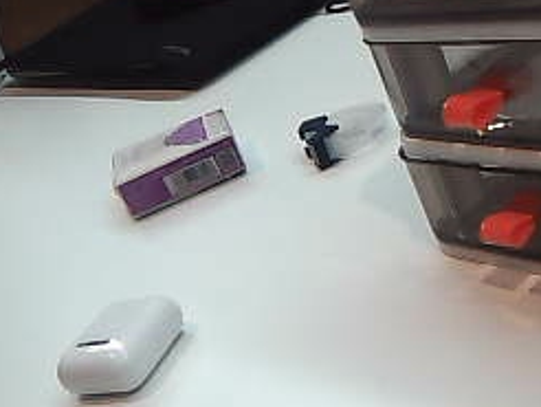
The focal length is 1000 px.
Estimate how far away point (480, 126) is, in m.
0.346
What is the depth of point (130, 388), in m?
0.422
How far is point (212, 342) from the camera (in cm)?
44.0
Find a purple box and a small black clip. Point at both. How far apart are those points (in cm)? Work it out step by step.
Purple box: at (159, 170), depth ≈ 57.5 cm
Small black clip: at (317, 130), depth ≈ 55.7 cm
Gap in the image plane ≈ 9.4 cm
Depth gap = 57.5 − 55.7 = 1.8 cm
Straight-line distance = √(gap in the image plane² + depth gap²) = √(9.4² + 1.8²) = 9.6 cm
